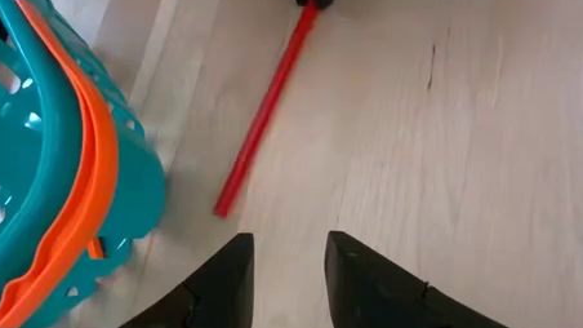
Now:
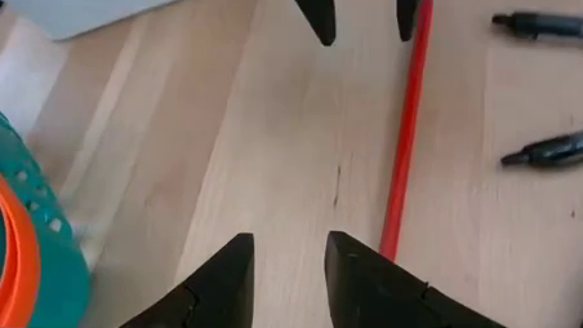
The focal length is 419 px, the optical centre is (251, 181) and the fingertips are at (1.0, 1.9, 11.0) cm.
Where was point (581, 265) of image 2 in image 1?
out of view
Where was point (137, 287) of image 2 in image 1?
[207, 193]
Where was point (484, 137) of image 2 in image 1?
out of view
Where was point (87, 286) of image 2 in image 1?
[162, 188]
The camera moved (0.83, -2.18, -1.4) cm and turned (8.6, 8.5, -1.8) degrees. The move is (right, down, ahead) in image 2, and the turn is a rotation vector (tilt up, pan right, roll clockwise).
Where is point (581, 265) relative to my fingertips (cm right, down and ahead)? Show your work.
Match in image 1: out of view, so can't triangulate
Depth by eye ≈ 17.1 cm
Right of the camera ≈ 13.6 cm
Down from the camera ≈ 3.5 cm
Offset = (right, down, depth) - fingertips = (13.6, 3.5, 17.1) - (1.0, 1.9, 11.0) = (12.6, 1.6, 6.1) cm
Between the fingers? no
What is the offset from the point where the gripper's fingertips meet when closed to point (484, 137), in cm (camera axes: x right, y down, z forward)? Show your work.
Match in image 1: out of view, so can't triangulate
Depth by eye ≈ 20.3 cm
Right of the camera = (x - centre x) × depth / focal length = (484 - 251) × 20.3 / 419 = 11.3 cm
Down from the camera = (y - centre y) × depth / focal length = (137 - 181) × 20.3 / 419 = -2.1 cm
Offset = (right, down, depth) - fingertips = (11.3, -2.1, 20.3) - (1.0, 1.9, 11.0) = (10.3, -4.0, 9.3) cm
Between the fingers? no
